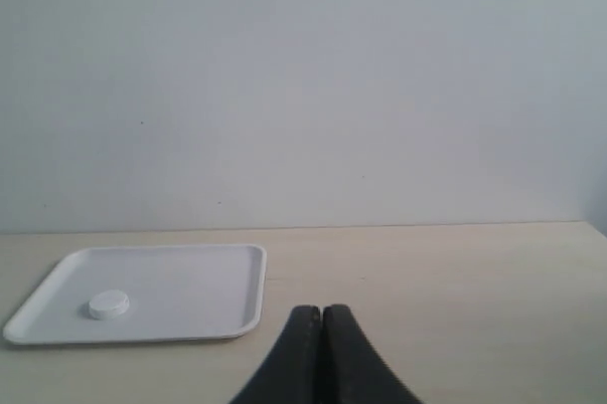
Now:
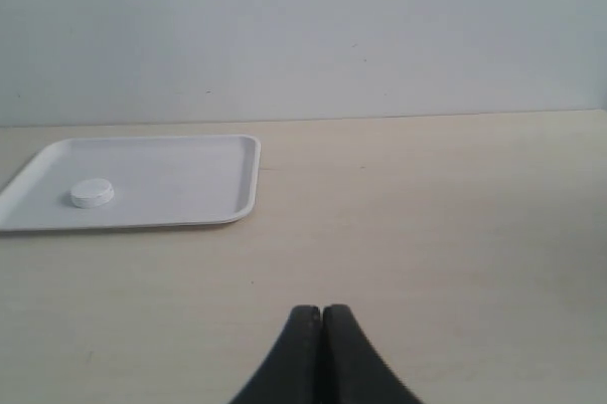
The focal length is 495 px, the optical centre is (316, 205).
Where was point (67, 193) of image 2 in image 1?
[86, 305]
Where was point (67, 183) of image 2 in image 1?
[86, 295]
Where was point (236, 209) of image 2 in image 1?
[243, 322]
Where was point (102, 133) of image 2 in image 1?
[118, 240]
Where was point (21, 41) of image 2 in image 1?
[51, 159]
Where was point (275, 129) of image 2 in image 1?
[280, 237]
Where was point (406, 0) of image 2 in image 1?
[399, 126]
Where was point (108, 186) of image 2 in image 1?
[124, 298]
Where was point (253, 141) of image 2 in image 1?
[259, 250]
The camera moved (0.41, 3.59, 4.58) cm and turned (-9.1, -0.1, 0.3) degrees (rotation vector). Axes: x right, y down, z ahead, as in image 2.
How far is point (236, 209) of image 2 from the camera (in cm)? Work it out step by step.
Same point in image 1: (243, 322)
Lens distortion: small
Without the rotation = (243, 322) rotated by (9.1, 0.1, -0.3) degrees = (246, 242)
Shift in y = 242 - 209 = 33 px
Pixels from centre = 242 - 205 = 37 px
Depth = (focal length × move down - pixels from centre × move ahead) / shift = (495 × 3.59 - 37 × 4.58) / 33 = (1777.05 - 169.46) / 33 = 1607.59 / 33 = 48.7 cm
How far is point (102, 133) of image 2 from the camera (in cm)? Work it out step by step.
Same point in image 1: (118, 240)
Lens distortion: small
Without the rotation = (118, 240) rotated by (9.1, 0.1, -0.3) degrees = (119, 162)
Shift in y = 162 - 133 = 29 px
Pixels from centre = 162 - 205 = -43 px
Depth = (focal length × move down - pixels from centre × move ahead) / shift = (495 × 3.59 - (-43) × 4.58) / 29 = (1777.05 - (-196.94)) / 29 = 1973.99 / 29 = 68.1 cm
